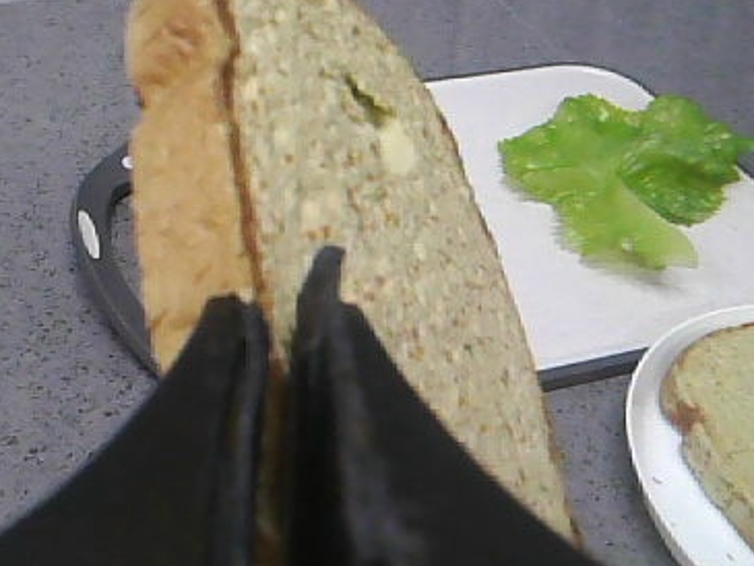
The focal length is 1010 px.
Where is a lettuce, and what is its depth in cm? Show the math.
Position in the image: (629, 176)
Opposite edges: (535, 126), (711, 214)
Size in the image = √((711 - 535)² + (214 - 126)²) = 197 px
Real size ≈ 10.5 cm
Depth = focal length × real size / size in the image = 1010 × 10.5 / 197 = 53.8 cm
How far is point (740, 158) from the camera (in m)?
0.596
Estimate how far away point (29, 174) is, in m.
0.547
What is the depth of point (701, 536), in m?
0.364
